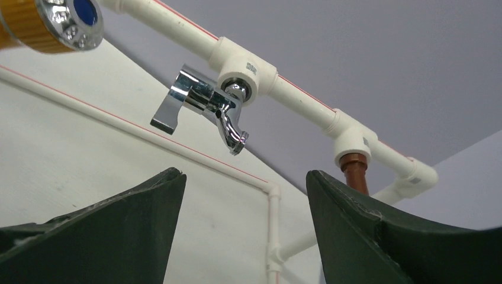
Does the white tee fitting @ (232, 61) lie closer than 5cm to the tips of the claw?
=> No
Does the chrome faucet lie closer than 4cm to the tips of the claw?
=> No
